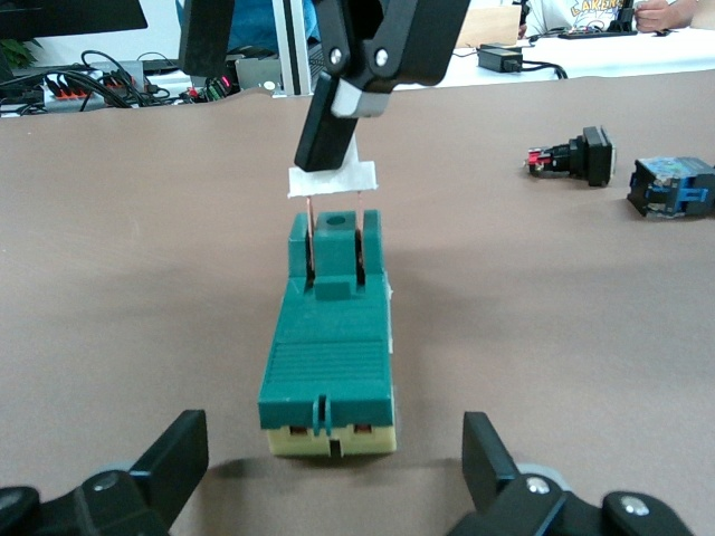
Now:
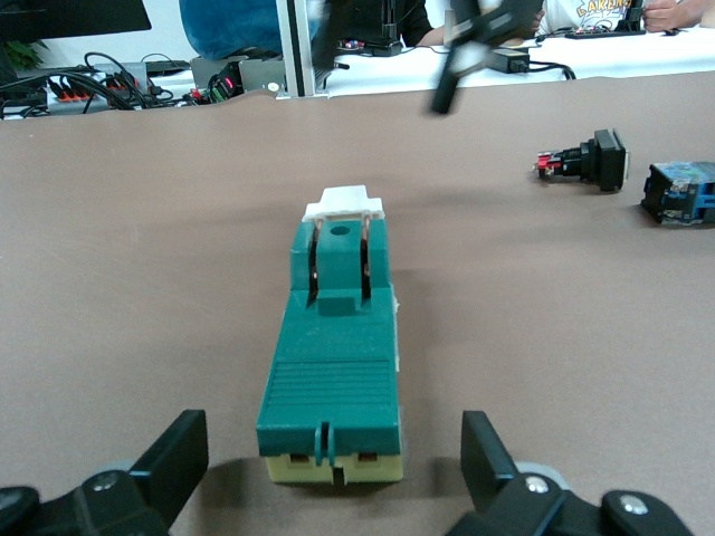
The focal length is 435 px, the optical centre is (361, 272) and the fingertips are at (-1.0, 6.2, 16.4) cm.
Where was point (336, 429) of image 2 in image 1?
[333, 401]
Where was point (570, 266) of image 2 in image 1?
[557, 256]
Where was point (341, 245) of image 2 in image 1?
[337, 234]
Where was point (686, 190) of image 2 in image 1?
[669, 184]
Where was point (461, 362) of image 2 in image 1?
[453, 345]
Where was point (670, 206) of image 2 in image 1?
[654, 199]
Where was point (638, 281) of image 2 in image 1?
[621, 271]
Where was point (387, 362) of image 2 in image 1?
[380, 341]
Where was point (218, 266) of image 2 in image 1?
[218, 257]
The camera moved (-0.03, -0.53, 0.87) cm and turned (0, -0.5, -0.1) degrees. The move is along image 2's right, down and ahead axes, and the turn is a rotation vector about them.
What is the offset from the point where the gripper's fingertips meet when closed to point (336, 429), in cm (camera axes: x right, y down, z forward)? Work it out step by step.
Match in image 1: (333, 401)
Lens distortion: small
With the camera's turn undone = (333, 401) rotated by (0, 0.5, 0.1) degrees = (337, 401)
Parallax in y = 401 - 429 = -28 px
Pixels from centre = 401 - 272 = 129 px
Depth = (focal length * move down - pixels from centre * move ahead) / parallax = (435 * (-0.53) - 129 * 0.87) / (-28) = (-230.55 - 112.23) / (-28) = -342.78 / (-28) = 12.2 cm
Right of the camera = (x - centre x) * depth / focal length = (336 - 361) * 12.2 / 435 = -0.7 cm
Down from the camera = (y - centre y) * depth / focal length = (429 - 272) * 12.2 / 435 = 4.4 cm
Offset = (right, down, depth) - fingertips = (-0.7, 4.4, 12.2) - (-1.0, 6.2, 16.4) = (0.3, -1.8, -4.2) cm
Is that point where the fingertips would close? no
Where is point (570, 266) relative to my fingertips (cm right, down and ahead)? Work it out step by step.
Match in image 1: (557, 256)
Lens distortion: small, but the point shifts too little to triangulate reliably
Depth ≈ 24.2 cm
Right of the camera = (x - centre x) * depth / focal length = (570 - 361) * 24.2 / 435 = 11.6 cm
Down from the camera = (y - centre y) * depth / focal length = (266 - 272) * 24.2 / 435 = -0.3 cm
Offset = (right, down, depth) - fingertips = (11.6, -0.3, 24.2) - (-1.0, 6.2, 16.4) = (12.6, -6.5, 7.8) cm
Is that point where the fingertips would close? no
